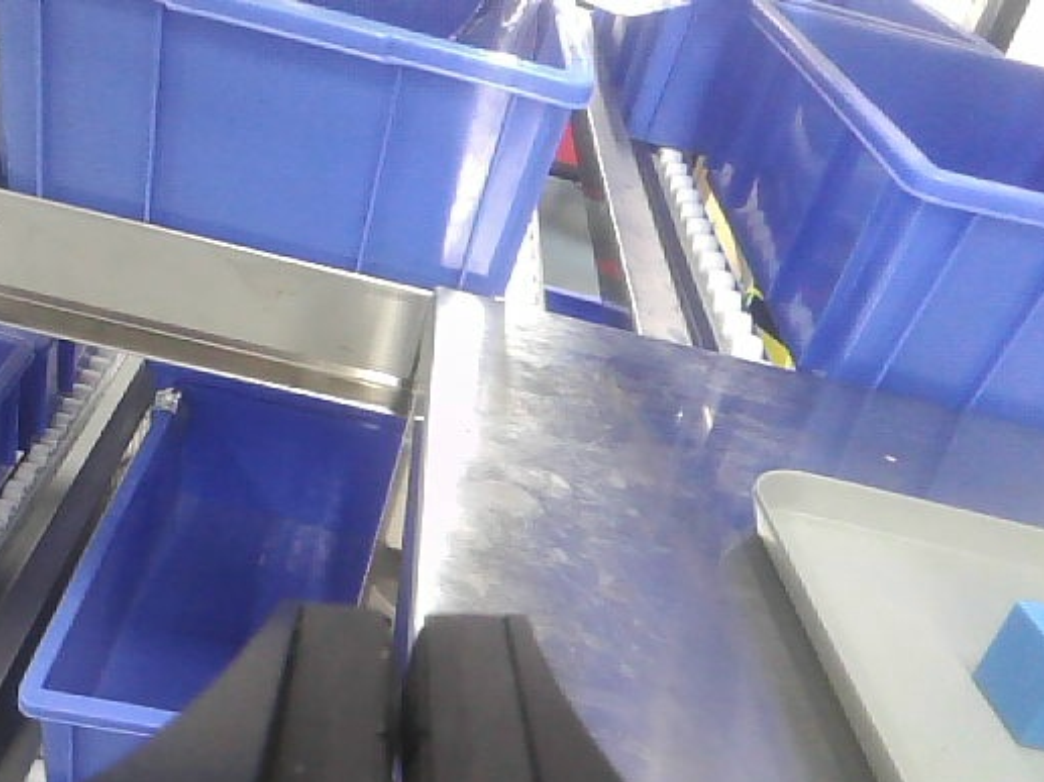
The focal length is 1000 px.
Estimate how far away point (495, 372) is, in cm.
50.8
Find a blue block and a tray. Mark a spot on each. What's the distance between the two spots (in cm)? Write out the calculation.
Blue block: at (1024, 677), depth ≈ 32.9 cm
Tray: at (893, 609), depth ≈ 38.5 cm
Difference in the image plane ≈ 1.9 cm
Depth difference = 38.5 - 32.9 = 5.6 cm
Distance = √(difference in the image plane² + depth difference²) = √(1.9² + 5.6²) = 5.9 cm
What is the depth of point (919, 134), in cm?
95.5
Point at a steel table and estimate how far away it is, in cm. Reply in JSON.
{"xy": [610, 508], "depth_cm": 41.6}
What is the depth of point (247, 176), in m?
0.581
